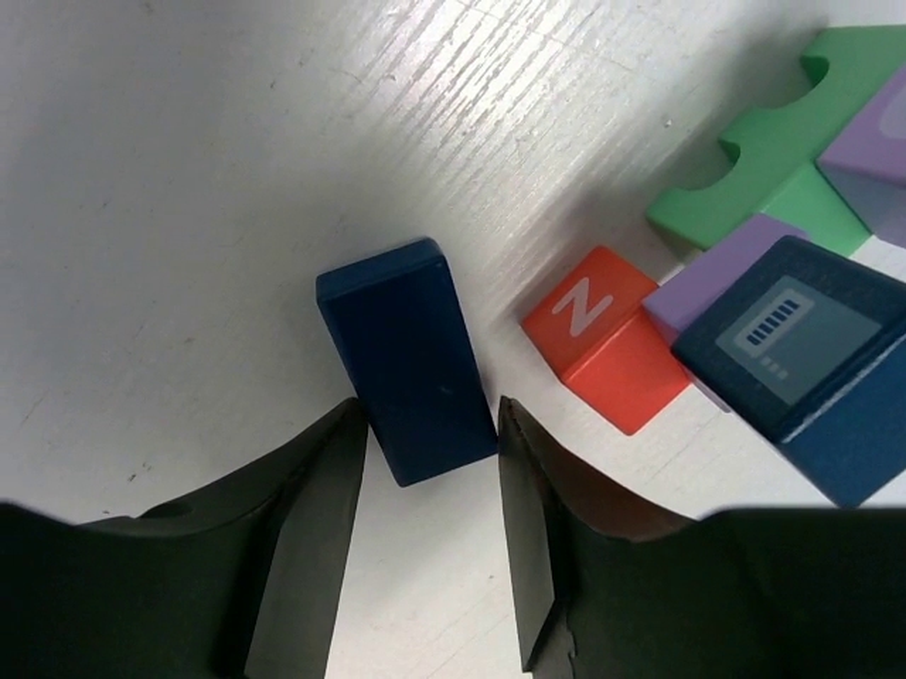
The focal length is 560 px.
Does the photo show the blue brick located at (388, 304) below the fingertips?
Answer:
no
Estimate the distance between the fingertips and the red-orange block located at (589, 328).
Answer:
4.9 cm
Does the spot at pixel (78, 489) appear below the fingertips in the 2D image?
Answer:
yes
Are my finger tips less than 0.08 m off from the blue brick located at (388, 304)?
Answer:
yes
